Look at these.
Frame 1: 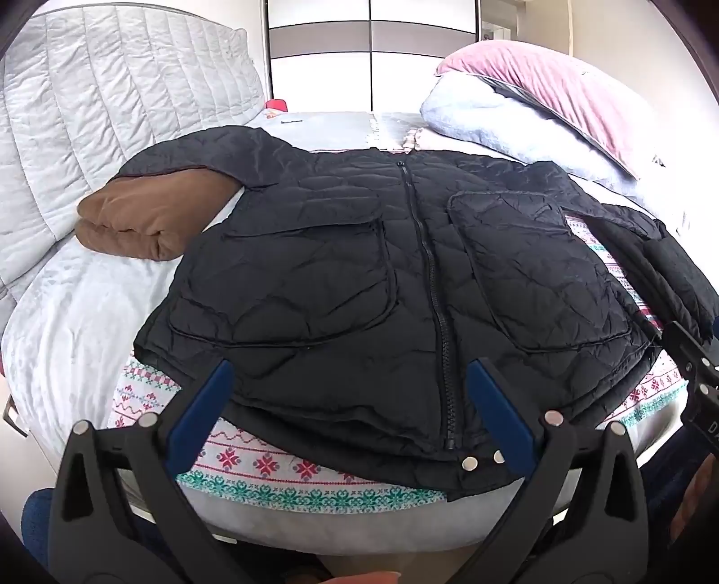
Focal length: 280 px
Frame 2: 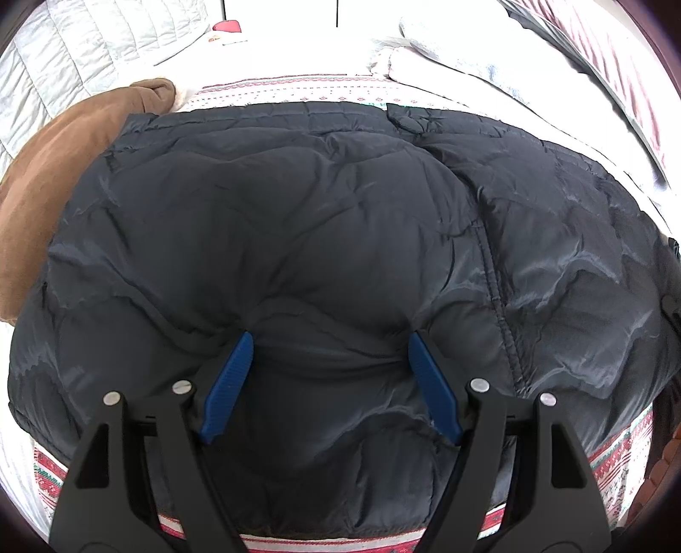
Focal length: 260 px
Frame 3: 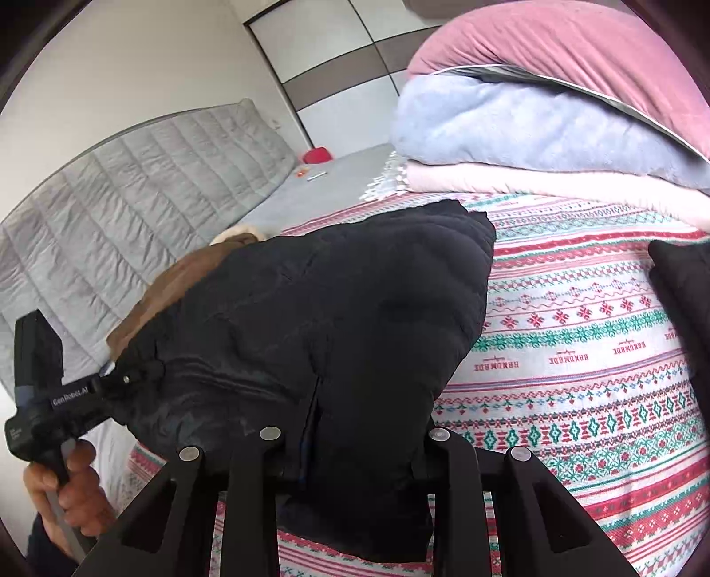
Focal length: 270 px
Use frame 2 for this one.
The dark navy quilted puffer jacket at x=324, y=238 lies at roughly 123 millimeters from the camera.
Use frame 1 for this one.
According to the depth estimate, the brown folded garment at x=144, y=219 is 315 millimeters from the camera.
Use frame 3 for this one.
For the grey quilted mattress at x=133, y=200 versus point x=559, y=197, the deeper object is the grey quilted mattress at x=133, y=200.
